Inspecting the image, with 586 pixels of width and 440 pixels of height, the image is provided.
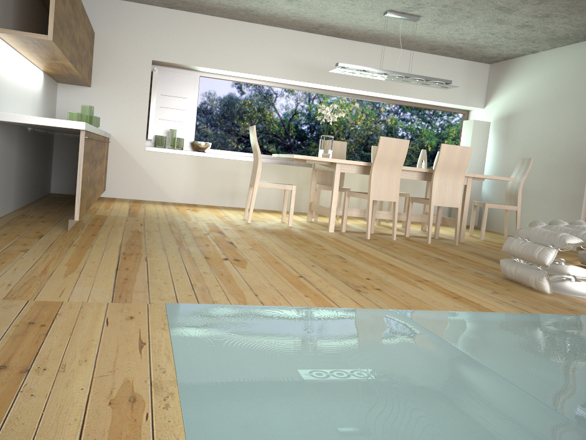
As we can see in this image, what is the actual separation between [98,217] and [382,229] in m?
3.26

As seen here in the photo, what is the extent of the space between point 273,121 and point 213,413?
675 cm

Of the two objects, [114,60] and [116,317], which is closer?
[116,317]

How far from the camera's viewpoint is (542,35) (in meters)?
6.41

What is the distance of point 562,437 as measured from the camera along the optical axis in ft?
4.93

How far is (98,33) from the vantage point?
267 inches

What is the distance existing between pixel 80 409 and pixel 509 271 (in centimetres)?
318

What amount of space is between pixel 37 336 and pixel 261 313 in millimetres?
906

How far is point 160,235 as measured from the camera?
4.35 m

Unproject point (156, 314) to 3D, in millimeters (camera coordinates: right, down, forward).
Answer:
(-552, 382, 2246)

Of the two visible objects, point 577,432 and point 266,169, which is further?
point 266,169

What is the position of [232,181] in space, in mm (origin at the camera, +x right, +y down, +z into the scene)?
(-813, -516, 7434)

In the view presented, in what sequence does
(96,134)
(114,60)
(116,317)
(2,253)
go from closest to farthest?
(116,317)
(2,253)
(96,134)
(114,60)

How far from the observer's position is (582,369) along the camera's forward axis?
2.09 metres

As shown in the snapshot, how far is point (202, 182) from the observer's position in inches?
288

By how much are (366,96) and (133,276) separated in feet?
19.9

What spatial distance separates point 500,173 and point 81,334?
7.02 m

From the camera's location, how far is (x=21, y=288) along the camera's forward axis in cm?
243

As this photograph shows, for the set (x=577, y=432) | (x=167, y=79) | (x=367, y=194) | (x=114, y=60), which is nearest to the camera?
(x=577, y=432)

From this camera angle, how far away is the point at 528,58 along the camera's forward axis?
7.40 m

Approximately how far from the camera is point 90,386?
60.0 inches

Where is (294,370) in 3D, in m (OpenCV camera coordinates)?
(0.01, 0.48, 1.79)

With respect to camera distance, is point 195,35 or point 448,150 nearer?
point 448,150
